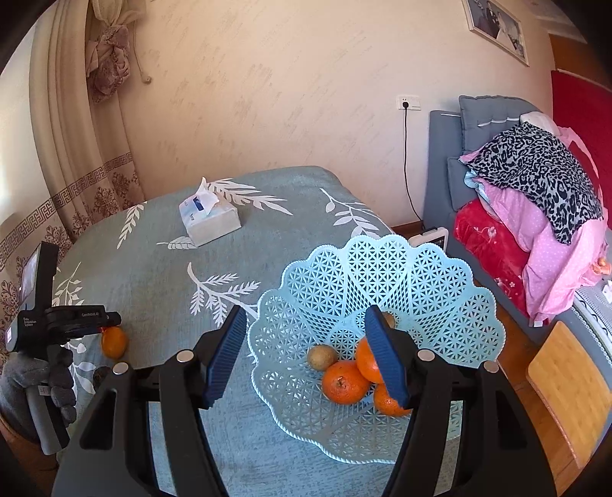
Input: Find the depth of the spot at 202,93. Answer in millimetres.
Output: Measured from the camera, the spot at 202,93 is 843 mm away.
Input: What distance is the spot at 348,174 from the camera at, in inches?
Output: From the lens, the spot at 348,174 is about 49.2 in away.
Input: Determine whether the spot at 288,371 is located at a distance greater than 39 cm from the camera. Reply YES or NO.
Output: NO
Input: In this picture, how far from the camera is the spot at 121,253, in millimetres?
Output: From the lens, the spot at 121,253 is about 389 mm away.
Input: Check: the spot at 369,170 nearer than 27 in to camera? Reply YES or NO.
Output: NO
